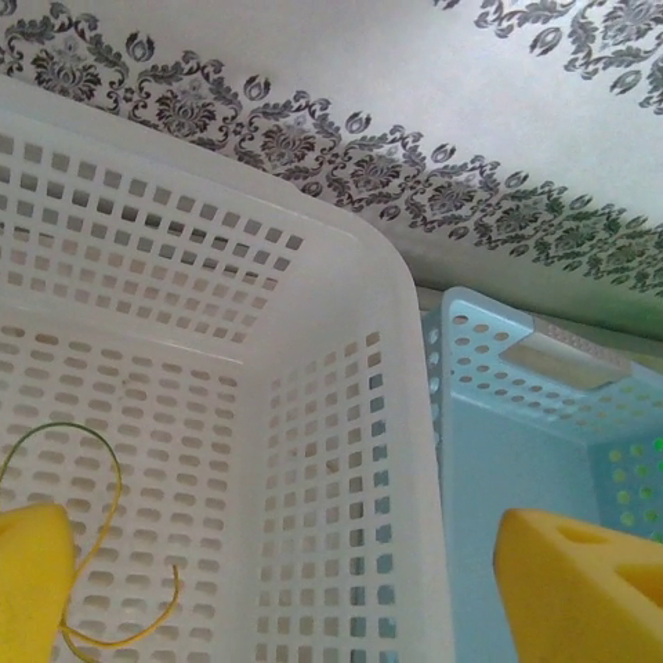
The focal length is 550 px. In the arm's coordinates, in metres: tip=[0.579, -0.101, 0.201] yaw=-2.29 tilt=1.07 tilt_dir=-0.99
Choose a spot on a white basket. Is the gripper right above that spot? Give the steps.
White basket: at (316, 456)
Spot straight below the gripper: (100, 609)
Gap right in the image ≈ 0.075 m
Gap up in the image ≈ 0.062 m
Image right, in the arm's axes = (cos(yaw), sin(yaw)) = (cos(-2.29), sin(-2.29)) = (-0.659, -0.752)
Image up, in the arm's axes = (-sin(yaw), cos(yaw)) = (0.752, -0.659)
Move = gap right × image right + gap up × image up = 0.075 × (-0.659, -0.752) + 0.062 × (0.752, -0.659) = (-0.003, -0.097) m
Goal = tip + move = (0.579, -0.101) + (-0.003, -0.097) = (0.576, -0.198) m
Distance to move = √((-0.003)² + (-0.097)²) = 0.097 m
Lined up (within 0.02 m)? 0.097 ≥ 0.02, so no
